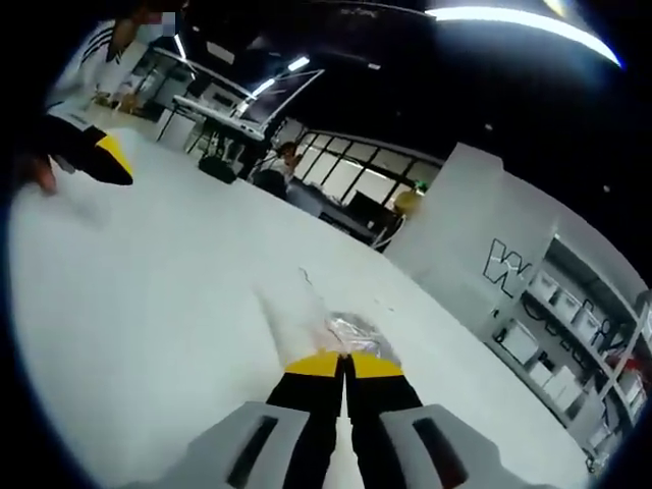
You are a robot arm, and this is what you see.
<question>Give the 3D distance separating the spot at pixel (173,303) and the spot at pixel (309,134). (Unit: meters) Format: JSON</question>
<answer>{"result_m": 6.47}</answer>
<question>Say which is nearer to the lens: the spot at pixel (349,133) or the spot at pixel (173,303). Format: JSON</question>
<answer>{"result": "spot at pixel (173,303)"}</answer>
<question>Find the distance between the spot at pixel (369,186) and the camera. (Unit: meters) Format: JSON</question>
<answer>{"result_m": 4.07}</answer>
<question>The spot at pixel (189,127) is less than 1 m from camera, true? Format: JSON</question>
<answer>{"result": false}</answer>
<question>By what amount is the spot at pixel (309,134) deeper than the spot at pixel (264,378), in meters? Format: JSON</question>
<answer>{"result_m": 5.41}</answer>
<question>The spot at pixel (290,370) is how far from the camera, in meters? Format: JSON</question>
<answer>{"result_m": 0.08}</answer>
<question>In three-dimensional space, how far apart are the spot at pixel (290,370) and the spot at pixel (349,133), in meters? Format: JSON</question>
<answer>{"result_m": 5.34}</answer>
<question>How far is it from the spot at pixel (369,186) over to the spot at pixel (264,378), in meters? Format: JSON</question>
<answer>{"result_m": 4.25}</answer>
